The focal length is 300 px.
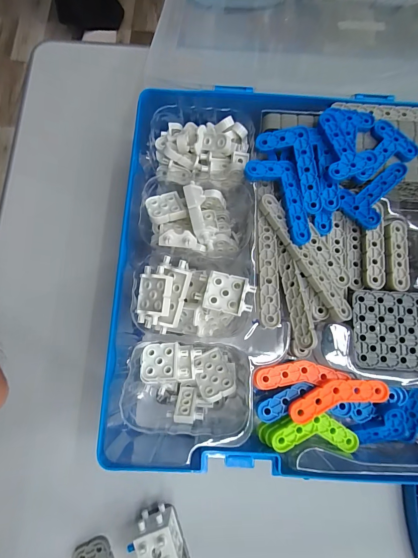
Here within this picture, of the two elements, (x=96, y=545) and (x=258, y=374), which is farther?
(x=96, y=545)

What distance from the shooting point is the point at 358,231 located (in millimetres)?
214

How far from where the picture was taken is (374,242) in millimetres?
207

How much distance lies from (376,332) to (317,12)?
423 mm

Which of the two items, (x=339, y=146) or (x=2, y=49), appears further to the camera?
(x=2, y=49)

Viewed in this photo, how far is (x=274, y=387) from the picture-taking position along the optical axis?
0.187 m

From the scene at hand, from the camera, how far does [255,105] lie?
0.223 metres

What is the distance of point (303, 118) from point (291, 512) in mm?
301

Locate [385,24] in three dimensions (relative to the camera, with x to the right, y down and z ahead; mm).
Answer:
(235, -337, 396)

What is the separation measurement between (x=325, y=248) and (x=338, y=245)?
1.4cm

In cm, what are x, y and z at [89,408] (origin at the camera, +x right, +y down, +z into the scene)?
(-9.9, 10.7, 24.9)

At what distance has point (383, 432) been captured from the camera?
0.637 ft

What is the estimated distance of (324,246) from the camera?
0.678ft

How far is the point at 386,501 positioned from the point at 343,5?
536 millimetres

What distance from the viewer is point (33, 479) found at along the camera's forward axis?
9.16 inches

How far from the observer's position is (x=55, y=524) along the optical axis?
8.95 inches

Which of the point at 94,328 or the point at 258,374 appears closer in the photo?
the point at 258,374

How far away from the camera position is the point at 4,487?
0.230 m

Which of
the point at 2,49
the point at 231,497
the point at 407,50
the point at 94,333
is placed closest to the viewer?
the point at 231,497

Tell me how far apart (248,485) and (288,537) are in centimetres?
4.4

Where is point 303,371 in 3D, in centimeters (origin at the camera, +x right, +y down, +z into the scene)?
(6.0, 5.9, 18.9)

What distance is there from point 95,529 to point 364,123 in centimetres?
36.0

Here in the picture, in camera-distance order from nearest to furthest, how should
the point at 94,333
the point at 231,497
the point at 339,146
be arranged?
the point at 339,146, the point at 231,497, the point at 94,333
